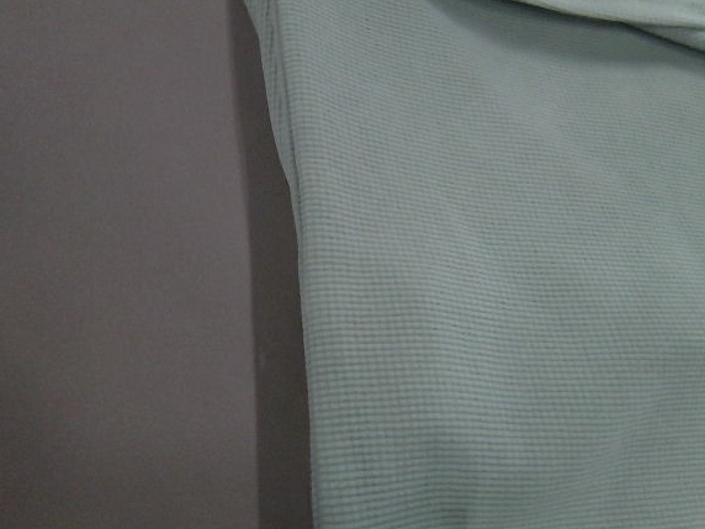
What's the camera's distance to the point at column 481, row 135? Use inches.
8.3
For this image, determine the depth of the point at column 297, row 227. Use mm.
175
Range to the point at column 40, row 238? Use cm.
17.1
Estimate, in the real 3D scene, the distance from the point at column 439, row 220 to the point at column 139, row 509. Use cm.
12.4
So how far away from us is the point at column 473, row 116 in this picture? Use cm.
21.3
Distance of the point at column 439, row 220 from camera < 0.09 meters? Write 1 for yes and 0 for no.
0
